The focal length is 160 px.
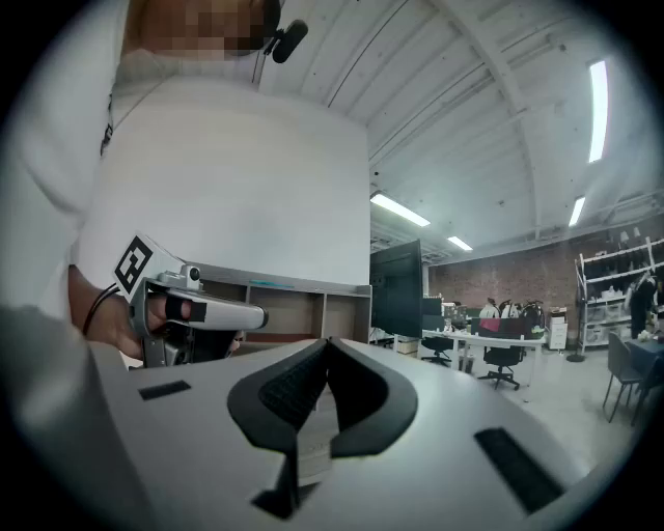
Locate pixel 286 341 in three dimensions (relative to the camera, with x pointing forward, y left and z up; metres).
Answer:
(0.578, 0.188, -0.322)

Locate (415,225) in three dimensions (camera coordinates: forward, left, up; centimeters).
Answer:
(325.6, -185.4, 82.8)

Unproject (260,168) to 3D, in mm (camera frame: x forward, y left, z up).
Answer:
(743, 401, 517)

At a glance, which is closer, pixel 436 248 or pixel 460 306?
pixel 460 306

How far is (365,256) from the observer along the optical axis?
0.98 m

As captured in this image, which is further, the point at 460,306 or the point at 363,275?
the point at 460,306

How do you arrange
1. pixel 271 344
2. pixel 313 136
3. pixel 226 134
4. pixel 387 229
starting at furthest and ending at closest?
pixel 387 229, pixel 313 136, pixel 226 134, pixel 271 344

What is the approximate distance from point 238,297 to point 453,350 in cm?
277.4

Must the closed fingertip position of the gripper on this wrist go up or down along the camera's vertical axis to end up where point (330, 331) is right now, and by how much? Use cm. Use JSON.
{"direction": "down", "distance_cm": 31.4}

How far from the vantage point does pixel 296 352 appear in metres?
0.09

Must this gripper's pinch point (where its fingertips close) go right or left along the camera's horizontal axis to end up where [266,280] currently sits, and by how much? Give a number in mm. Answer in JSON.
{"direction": "left", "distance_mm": 298}

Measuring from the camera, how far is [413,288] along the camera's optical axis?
3.478 feet

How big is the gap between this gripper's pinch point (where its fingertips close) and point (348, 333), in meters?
0.81

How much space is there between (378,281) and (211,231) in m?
1.20

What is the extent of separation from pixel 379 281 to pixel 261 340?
99.8 cm

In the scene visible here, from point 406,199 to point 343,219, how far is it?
2.08 metres

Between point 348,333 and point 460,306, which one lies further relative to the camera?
point 460,306

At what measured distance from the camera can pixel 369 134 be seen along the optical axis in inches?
55.02

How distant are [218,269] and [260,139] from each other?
0.81 meters

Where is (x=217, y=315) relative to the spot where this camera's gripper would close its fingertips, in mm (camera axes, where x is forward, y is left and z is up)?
(25, 110, -1)

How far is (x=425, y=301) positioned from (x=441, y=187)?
190.9 centimetres

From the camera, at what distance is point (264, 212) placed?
72.1 centimetres

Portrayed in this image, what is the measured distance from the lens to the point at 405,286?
1124 mm

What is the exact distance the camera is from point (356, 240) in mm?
961

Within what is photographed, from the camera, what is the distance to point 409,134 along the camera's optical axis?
1.31 m

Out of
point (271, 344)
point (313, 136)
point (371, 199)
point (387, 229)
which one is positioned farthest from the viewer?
point (387, 229)

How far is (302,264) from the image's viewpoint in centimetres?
77.3
